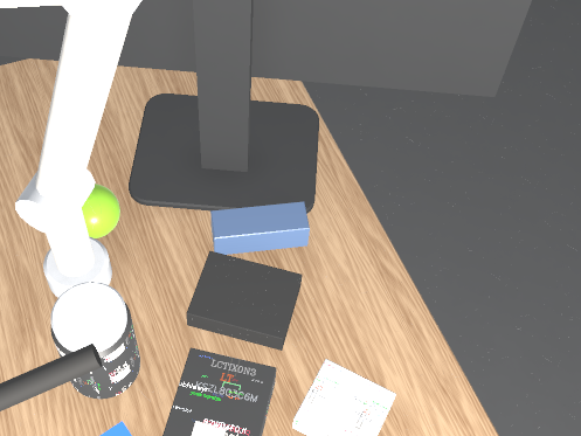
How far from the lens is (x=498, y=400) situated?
5.242 feet

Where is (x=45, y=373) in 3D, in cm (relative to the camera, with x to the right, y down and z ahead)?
(-20.8, 13.2, 71.1)

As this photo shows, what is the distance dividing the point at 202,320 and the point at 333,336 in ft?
0.46

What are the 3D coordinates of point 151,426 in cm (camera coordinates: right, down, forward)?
(-13.8, 20.6, 83.1)

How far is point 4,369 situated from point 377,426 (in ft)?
1.25

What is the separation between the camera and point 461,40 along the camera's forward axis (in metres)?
0.83

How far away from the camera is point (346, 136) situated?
1933 millimetres

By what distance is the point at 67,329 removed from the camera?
753 mm

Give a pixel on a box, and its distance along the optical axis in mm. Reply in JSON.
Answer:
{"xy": [344, 412], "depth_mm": 820}

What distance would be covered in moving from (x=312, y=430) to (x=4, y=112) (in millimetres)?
555

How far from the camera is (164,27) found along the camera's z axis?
2.772ft

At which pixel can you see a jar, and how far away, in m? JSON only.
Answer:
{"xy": [102, 329], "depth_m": 0.755}

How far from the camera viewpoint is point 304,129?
103.9cm

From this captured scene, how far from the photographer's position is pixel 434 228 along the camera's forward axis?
180.5 cm

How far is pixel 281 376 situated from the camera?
0.87 metres
